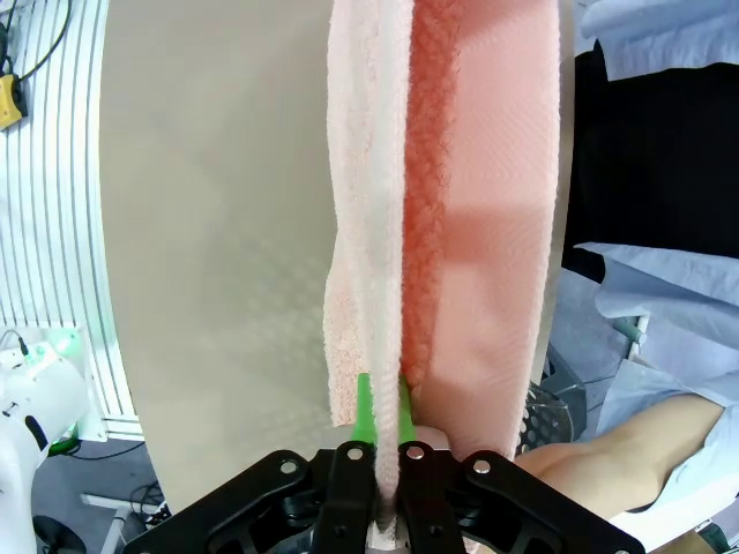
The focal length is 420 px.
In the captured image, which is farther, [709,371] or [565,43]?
[565,43]

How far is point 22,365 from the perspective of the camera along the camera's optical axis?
0.530 meters

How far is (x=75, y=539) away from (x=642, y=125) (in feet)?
9.734

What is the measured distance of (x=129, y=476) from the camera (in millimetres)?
1593

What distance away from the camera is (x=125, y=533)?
141.4 cm

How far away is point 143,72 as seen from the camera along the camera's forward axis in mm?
382

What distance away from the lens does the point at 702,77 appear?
296mm

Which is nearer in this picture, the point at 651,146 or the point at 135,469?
the point at 651,146

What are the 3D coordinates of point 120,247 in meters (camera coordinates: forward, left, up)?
(0.436, 0.304, 0.044)

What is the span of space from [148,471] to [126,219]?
168.0 cm

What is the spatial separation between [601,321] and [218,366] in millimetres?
1636

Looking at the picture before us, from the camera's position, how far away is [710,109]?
0.291m

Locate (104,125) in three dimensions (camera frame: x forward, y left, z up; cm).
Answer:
(39.1, 31.5, 18.6)

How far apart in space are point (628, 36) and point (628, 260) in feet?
0.906

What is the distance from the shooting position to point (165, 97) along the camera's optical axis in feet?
1.299

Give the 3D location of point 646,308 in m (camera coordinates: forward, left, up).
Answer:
(0.375, -0.289, -0.026)

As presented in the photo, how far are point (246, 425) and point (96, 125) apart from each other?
1.656 ft

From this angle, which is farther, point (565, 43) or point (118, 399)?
point (118, 399)

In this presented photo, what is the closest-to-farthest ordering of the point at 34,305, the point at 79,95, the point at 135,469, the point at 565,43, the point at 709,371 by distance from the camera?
the point at 709,371 → the point at 565,43 → the point at 79,95 → the point at 34,305 → the point at 135,469

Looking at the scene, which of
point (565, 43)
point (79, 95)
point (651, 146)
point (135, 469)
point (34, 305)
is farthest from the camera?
point (135, 469)

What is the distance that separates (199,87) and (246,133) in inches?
3.14

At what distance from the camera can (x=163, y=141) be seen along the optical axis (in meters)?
0.410

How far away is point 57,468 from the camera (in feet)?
5.074
